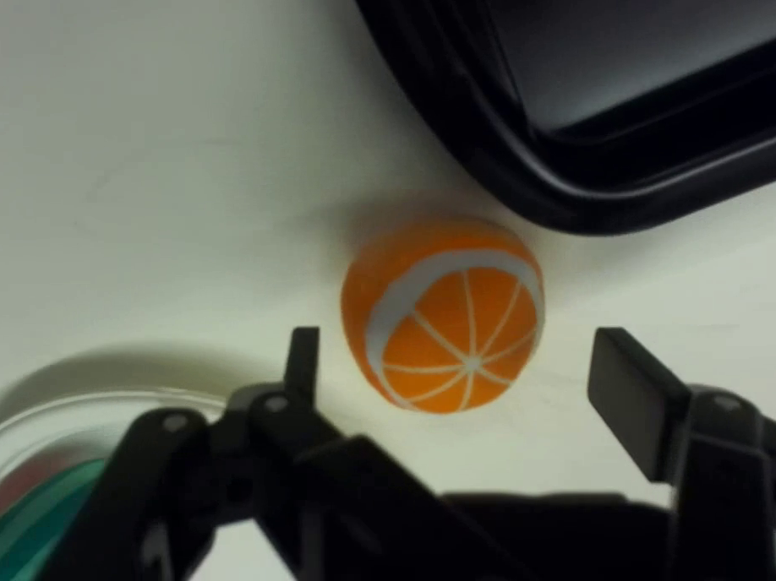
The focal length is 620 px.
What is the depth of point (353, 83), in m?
0.170
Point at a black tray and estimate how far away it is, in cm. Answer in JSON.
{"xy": [647, 58], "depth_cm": 16.2}
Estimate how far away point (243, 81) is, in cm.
17.1
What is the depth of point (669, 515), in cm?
8.7
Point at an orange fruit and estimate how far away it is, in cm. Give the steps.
Location: (447, 323)
Edge pixels: (341, 315), (543, 315)
Size in the image = 543 − 341 = 202 px
Real size ≈ 5.5 cm
Distance from the camera = focal length × real size ÷ size in the image = 620 × 5.5 ÷ 202 = 16.9 cm
